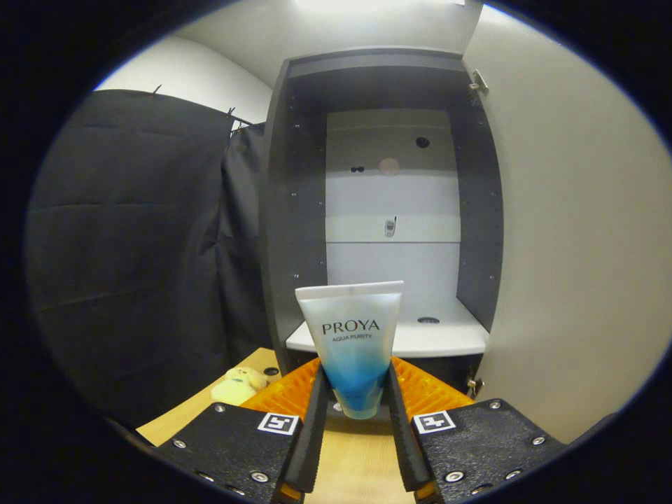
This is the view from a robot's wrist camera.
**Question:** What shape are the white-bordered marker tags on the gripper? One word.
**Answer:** Square

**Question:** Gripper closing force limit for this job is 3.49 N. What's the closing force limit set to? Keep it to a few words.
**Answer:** 3.49 N

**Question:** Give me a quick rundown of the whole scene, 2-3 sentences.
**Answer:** A gripper with black and orange fingers is holding a white and blue PROYA tube in front of an open, mostly empty cabinet with dark grey sides and a white shelf. Black fabric hangs on the left, and the cabinet door is swung open on the right. A soft-looking yellow item sits on a light wood surface at lower left.

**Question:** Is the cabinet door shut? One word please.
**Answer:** No

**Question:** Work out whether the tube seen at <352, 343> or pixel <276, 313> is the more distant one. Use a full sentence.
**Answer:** When the tube seen at <352, 343> and pixel <276, 313> are compared by camera distance, the farther is pixel <276, 313>.

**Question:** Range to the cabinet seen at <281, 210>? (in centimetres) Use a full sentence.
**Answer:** The distance between the lens and the cabinet seen at <281, 210> is 36.1 centimetres.

